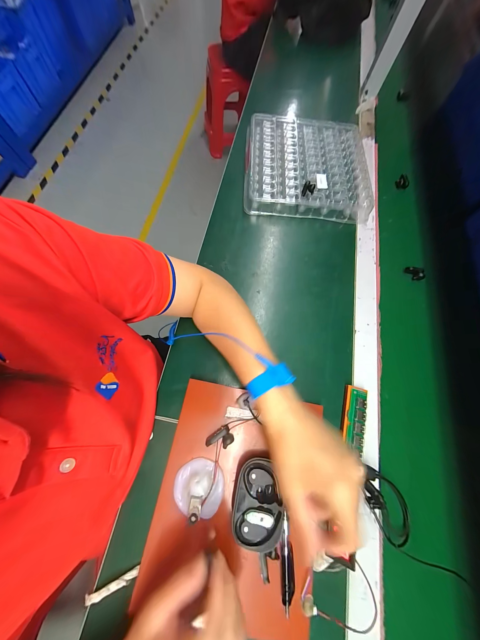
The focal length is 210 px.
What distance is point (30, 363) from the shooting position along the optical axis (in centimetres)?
16.4

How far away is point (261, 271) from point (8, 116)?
5.343ft

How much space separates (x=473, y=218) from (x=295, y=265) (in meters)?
0.391

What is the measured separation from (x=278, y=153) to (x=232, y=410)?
1.734ft

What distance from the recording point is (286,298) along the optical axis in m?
0.381

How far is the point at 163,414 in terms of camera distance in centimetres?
30.9

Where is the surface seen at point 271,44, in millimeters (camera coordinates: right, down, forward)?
(109, -957, 735)

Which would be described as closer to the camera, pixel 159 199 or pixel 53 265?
pixel 53 265

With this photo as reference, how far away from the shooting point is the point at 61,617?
2.374 feet

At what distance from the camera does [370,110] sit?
554mm

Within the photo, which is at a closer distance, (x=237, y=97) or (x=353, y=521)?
(x=353, y=521)

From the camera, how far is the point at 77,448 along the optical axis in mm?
211

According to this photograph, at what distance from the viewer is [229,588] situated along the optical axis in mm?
186

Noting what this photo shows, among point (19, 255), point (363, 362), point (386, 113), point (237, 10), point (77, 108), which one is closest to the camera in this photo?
point (19, 255)

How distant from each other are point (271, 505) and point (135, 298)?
0.281m

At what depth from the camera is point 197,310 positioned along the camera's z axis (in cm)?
27.9

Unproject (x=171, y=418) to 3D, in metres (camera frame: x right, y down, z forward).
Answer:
(-0.099, 0.144, 0.308)

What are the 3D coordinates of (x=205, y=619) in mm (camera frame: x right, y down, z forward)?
(-28, 241, 170)

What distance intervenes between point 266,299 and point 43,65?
183.0 centimetres

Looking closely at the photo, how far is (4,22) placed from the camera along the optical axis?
3.101 feet

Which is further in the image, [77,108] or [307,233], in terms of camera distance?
[77,108]

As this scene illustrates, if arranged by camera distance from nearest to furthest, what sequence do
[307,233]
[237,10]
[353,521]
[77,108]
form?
[353,521], [307,233], [237,10], [77,108]

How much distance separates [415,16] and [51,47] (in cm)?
168.9
